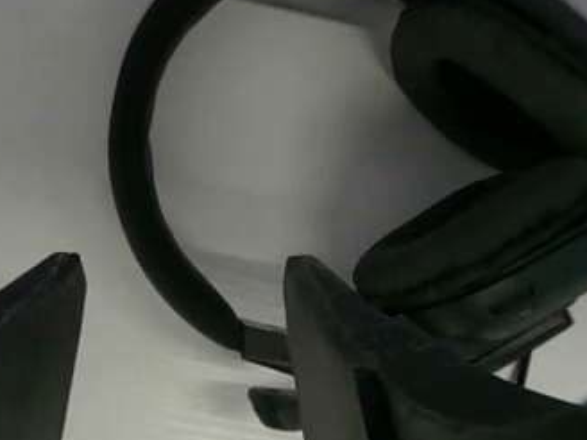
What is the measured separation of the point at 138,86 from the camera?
9.03 inches

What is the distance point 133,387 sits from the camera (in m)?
0.249

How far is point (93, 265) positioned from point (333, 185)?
3.83 inches

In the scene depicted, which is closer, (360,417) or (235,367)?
(360,417)

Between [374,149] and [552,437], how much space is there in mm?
246

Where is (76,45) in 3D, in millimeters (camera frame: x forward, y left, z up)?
(256, 83, 66)

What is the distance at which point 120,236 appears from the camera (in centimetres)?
25.3

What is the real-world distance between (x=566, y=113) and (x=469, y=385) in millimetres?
168

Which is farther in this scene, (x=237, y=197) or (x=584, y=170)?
(x=237, y=197)

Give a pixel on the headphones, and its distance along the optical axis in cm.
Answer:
(516,83), 22.9 cm

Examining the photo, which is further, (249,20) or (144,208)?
(249,20)

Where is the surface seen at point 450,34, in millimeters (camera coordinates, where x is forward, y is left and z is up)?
(232, -50, 60)

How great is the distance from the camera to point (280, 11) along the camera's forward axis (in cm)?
28.0

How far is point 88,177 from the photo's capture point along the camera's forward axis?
252 millimetres

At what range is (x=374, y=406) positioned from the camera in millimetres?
76

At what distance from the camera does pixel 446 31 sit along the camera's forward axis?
0.232 meters

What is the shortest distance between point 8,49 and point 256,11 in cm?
9.8

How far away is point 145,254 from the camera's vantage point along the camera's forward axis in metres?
0.239
